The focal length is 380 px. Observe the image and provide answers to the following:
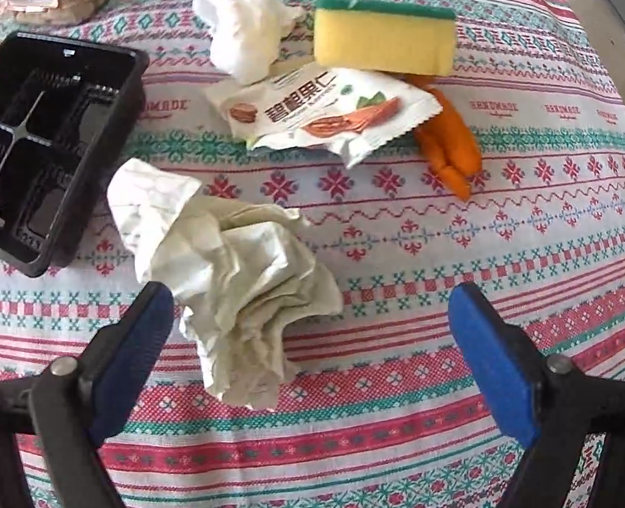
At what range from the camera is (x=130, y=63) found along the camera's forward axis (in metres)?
0.15

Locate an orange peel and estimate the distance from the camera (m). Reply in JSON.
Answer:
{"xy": [448, 141], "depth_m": 0.179}

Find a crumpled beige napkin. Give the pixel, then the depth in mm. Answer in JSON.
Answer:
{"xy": [229, 267], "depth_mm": 122}

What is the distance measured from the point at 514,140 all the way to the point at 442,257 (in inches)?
3.89

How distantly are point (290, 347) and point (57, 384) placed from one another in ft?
0.37

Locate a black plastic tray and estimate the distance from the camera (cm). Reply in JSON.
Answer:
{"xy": [27, 151], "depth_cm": 14.5}

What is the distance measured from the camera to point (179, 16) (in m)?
0.19

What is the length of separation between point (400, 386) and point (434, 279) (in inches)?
2.19

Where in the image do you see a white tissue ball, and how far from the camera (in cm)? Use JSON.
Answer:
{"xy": [244, 29], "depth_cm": 15.4}

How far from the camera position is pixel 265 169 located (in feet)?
0.60

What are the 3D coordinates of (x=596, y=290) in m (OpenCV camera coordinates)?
(0.182, 0.033, 0.192)

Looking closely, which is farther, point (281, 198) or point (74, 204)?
point (281, 198)

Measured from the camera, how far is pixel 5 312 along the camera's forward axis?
0.469 feet

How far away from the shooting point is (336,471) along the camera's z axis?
15.4 centimetres

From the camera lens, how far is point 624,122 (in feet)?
0.80

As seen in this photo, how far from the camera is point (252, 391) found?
0.14 metres

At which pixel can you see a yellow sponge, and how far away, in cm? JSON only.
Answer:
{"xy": [384, 38], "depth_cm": 13.1}

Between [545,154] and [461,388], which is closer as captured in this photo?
[461,388]

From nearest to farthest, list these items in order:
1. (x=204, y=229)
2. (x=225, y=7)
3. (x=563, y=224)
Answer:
(x=204, y=229) → (x=225, y=7) → (x=563, y=224)

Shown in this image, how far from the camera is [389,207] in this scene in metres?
0.19

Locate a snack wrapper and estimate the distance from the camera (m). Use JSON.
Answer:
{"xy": [326, 108], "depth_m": 0.171}

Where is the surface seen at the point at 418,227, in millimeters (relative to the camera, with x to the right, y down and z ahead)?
(54, -13, 185)
